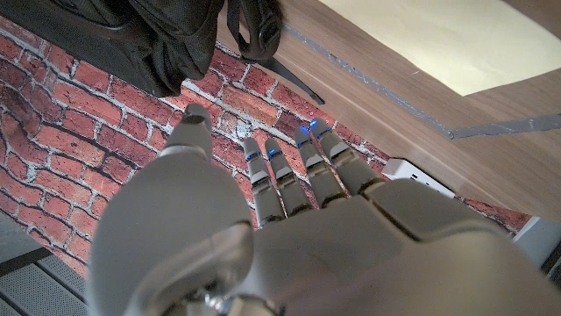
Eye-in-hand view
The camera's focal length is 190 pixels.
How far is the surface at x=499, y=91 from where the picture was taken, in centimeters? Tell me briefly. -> The depth is 16.3 cm.
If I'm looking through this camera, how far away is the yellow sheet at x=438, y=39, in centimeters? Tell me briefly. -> Depth: 15.5 cm.
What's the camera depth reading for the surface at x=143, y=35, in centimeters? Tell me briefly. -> I'd estimate 20.1 cm.
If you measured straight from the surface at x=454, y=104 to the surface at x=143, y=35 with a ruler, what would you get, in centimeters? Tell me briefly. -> Around 33.2 cm.
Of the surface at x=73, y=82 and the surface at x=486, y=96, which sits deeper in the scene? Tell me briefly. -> It would be the surface at x=73, y=82.
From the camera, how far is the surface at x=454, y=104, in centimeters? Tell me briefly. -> Estimated at 20.6 cm.
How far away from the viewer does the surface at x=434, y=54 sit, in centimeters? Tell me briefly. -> About 17.0 cm.
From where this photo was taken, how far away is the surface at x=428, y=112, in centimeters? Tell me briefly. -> I'd estimate 24.9 cm.
